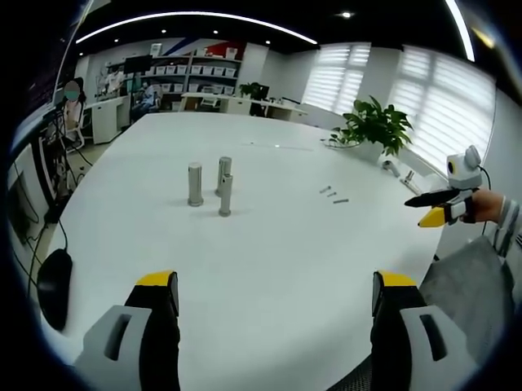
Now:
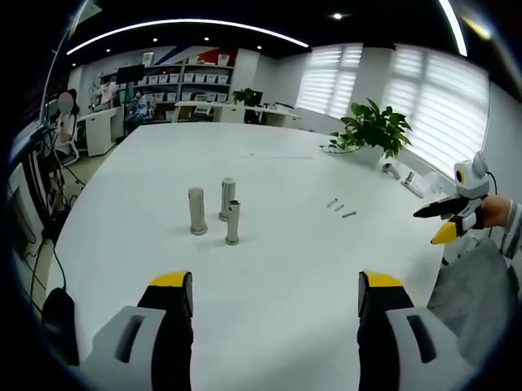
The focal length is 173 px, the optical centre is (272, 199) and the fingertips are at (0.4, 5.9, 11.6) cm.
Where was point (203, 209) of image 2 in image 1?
[200, 183]
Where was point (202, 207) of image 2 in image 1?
[200, 181]
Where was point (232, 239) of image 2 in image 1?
[225, 211]
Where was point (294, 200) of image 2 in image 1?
[288, 184]
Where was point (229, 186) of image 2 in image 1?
[225, 164]
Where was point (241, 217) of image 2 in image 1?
[235, 193]
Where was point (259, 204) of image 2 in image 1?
[254, 185]
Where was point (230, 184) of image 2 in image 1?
[226, 162]
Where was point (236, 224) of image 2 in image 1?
[229, 197]
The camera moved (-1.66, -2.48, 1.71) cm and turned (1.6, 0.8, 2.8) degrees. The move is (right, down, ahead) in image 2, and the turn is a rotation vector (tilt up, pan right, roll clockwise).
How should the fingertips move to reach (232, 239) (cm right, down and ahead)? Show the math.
Same point in image 1: (225, 211)
Lens distortion: small
Without the rotation = (225, 211) rotated by (-1.6, -0.8, -2.8) degrees = (223, 218)
Shift in y = 218 − 239 = -21 px
Pixels from centre = 218 − 199 = 19 px
Depth = (focal length × move down − pixels from centre × move ahead) ÷ shift = (173 × (-2.48) − 19 × 1.71) ÷ (-21) = (-429.04 − 32.49) ÷ (-21) = -461.53 ÷ (-21) = 22.0 cm
Right of the camera ≈ -5.3 cm
Down from the camera ≈ 5.4 cm
From the fingertips = (right, down, depth) − fingertips = (-5.3, 5.4, 22.0) − (0.4, 5.9, 11.6) = (-5.7, -0.5, 10.4) cm
Between the fingers? no
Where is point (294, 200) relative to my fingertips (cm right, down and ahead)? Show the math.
Same point in image 1: (288, 184)
Lens distortion: small
Without the rotation = (288, 184) rotated by (-1.6, -0.8, -2.8) degrees = (285, 188)
Shift in y = 188 − 200 = -12 px
Pixels from centre = 188 − 199 = -11 px
Depth = (focal length × move down − pixels from centre × move ahead) ÷ shift = (173 × (-2.48) − (-11) × 1.71) ÷ (-12) = (-429.04 − (-18.81)) ÷ (-12) = -410.23 ÷ (-12) = 34.2 cm
Right of the camera ≈ 4.2 cm
Down from the camera ≈ 0.3 cm
From the fingertips = (right, down, depth) − fingertips = (4.2, 0.3, 34.2) − (0.4, 5.9, 11.6) = (3.8, -5.6, 22.6) cm
Between the fingers? no
